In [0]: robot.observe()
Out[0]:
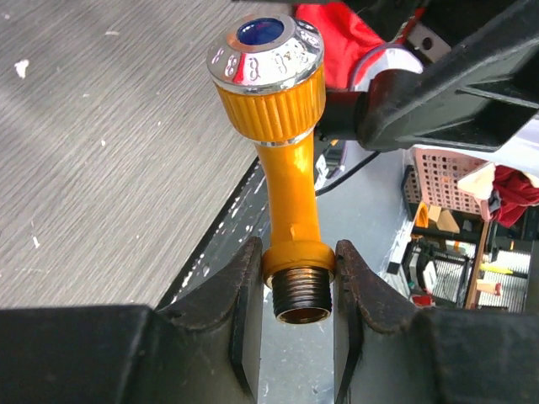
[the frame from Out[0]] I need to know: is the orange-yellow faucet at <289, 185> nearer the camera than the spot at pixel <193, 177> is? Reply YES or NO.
YES

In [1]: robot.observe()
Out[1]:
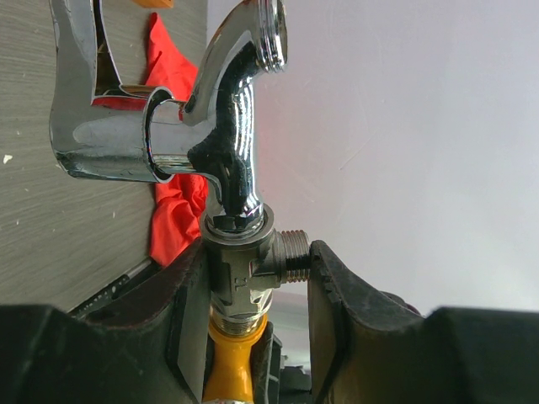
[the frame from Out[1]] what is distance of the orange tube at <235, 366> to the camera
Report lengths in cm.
Approx. 15.3 cm

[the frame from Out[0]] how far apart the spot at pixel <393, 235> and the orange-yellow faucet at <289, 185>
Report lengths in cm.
Approx. 74.9 cm

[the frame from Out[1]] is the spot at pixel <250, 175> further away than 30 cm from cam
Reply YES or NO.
NO

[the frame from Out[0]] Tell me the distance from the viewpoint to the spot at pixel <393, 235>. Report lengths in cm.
Approx. 82.4 cm

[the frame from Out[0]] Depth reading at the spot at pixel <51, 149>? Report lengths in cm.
Approx. 24.2 cm

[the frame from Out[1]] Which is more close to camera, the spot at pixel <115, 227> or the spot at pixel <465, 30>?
The spot at pixel <115, 227>

